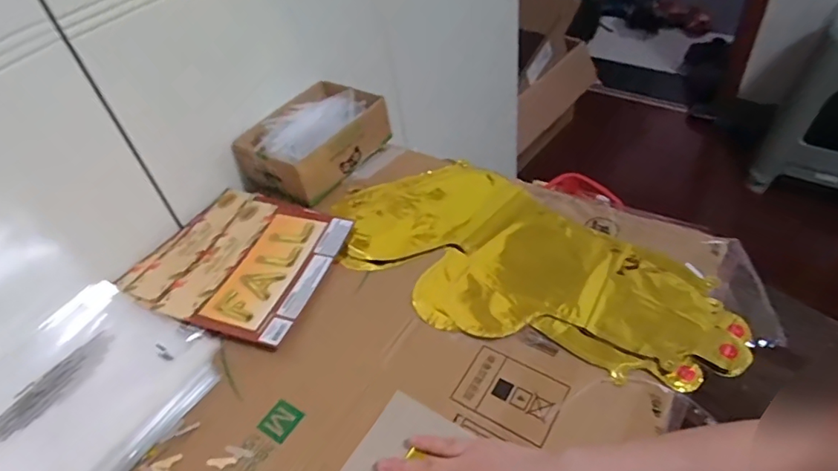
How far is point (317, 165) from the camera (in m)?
0.713
